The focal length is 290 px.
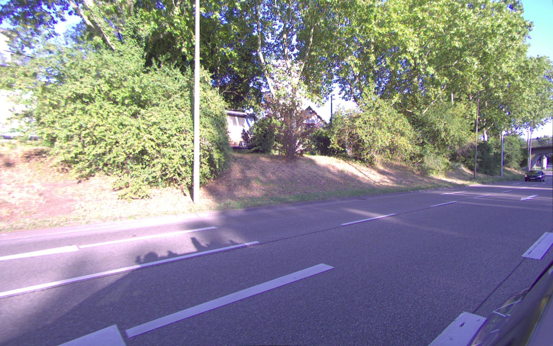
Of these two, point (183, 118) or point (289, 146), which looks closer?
point (183, 118)

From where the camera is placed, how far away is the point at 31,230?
656cm

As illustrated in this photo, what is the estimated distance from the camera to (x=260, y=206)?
35.2 feet

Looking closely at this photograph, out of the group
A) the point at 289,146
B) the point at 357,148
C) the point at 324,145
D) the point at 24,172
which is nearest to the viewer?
the point at 24,172

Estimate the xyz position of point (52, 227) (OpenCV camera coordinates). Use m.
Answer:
(-5.20, 1.32, 6.76)

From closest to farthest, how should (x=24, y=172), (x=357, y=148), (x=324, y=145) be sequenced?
(x=24, y=172) → (x=357, y=148) → (x=324, y=145)

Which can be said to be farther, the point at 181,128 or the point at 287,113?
the point at 287,113

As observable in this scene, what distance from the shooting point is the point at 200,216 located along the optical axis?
9.01 metres

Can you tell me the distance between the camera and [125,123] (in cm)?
992

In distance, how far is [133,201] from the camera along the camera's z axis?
33.0ft

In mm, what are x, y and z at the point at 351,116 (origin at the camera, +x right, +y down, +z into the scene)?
(6945, -4556, 25243)

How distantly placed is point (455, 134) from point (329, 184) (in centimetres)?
1916

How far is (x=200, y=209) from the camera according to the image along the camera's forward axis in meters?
9.41

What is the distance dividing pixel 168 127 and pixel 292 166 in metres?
9.66

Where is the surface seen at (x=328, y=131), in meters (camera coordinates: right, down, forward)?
(5.84, -3.88, 30.03)

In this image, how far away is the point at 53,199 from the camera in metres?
9.33

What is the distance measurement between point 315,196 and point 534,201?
9.97 m

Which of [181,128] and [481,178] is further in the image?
[481,178]

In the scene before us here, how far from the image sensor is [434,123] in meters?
30.4

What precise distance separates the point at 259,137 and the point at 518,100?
3948cm

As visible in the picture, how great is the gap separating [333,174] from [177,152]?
40.6 feet

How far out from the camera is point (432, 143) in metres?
30.3

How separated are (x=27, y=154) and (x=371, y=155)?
22.8 m
